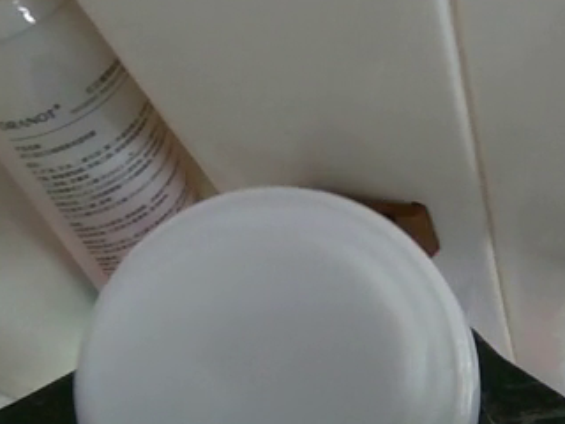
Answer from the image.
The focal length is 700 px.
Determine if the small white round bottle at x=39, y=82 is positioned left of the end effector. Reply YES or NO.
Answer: YES
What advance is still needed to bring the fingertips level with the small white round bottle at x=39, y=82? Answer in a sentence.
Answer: Counting only the direction the gripper points, the small white round bottle at x=39, y=82 is ahead of the jaw tips by 5.1 centimeters.
